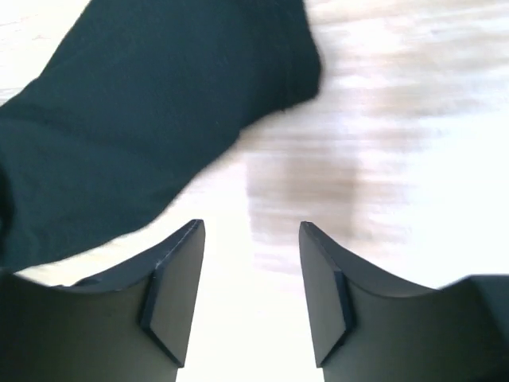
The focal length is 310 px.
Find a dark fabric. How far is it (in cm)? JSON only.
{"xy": [153, 85], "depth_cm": 20.8}
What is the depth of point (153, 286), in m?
0.079
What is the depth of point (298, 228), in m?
0.194
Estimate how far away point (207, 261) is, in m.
0.222
